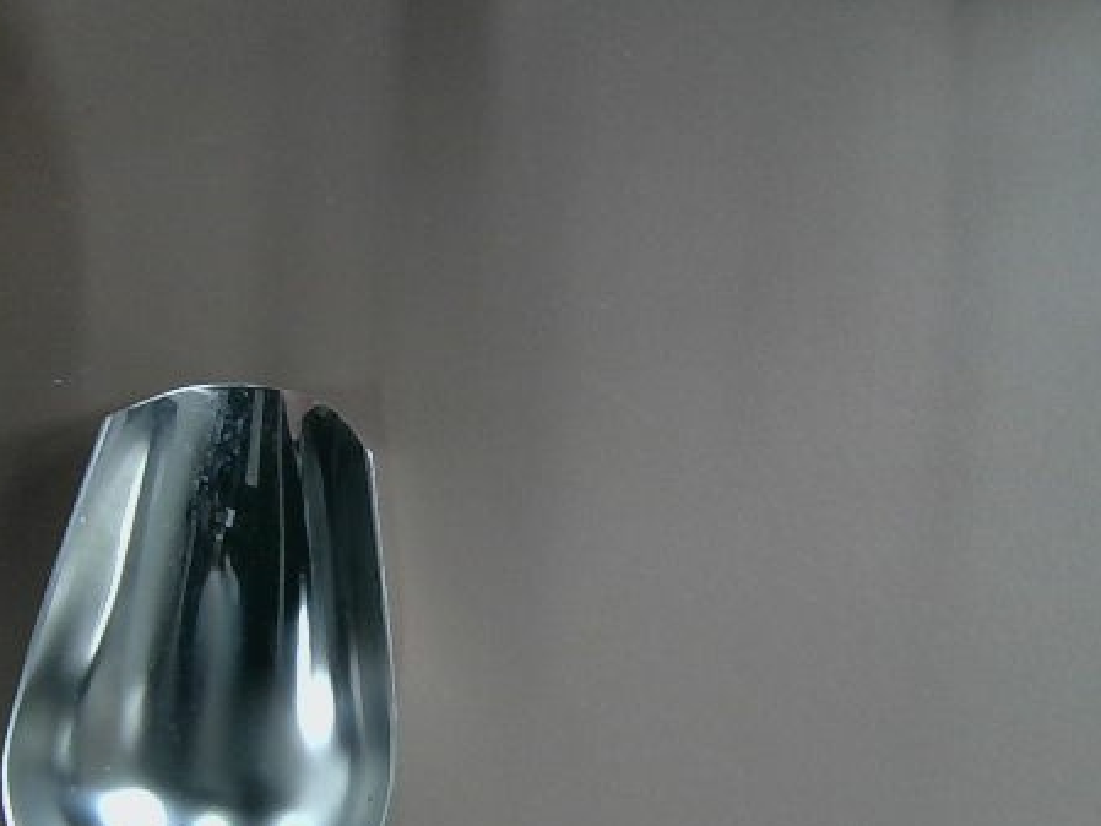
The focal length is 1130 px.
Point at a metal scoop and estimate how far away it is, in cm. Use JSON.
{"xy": [197, 748], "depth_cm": 29.2}
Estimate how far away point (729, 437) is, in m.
0.321
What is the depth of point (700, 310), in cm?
31.6
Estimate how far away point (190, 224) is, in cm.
30.5
